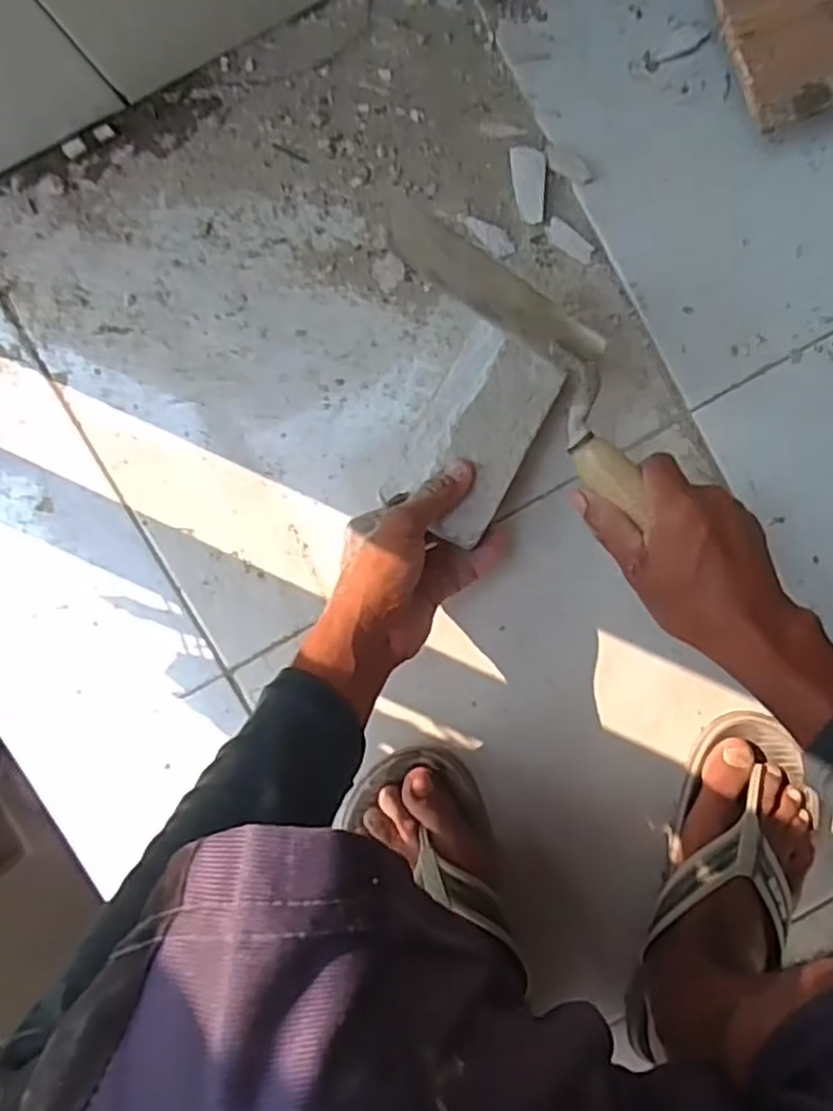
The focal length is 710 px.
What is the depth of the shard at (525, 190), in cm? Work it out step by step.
Edges: (527, 146), (532, 226)
Actual span: about 5.9 cm
Span in the image = sqrt((532 - 527)^2 + (226 - 146)^2) = 80 px
Depth = focal length * actual span / span in the image = 710 * 5.9 / 80 = 52.4 cm
